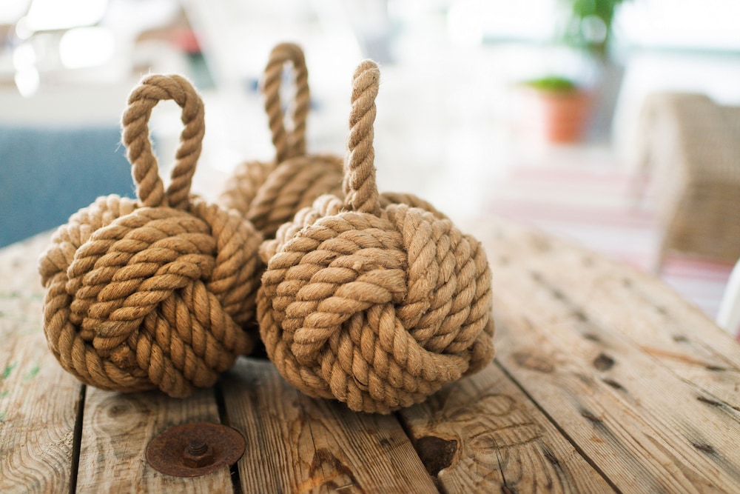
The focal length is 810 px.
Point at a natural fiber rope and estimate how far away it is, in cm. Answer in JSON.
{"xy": [373, 289], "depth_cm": 47.8}
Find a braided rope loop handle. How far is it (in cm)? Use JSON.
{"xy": [362, 143], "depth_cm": 50.2}
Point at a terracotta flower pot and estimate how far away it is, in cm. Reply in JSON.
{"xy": [558, 114], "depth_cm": 260.3}
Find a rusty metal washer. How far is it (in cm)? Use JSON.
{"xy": [195, 449], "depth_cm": 48.9}
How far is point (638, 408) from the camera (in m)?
0.54
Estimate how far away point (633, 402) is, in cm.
54.2
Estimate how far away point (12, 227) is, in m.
1.01
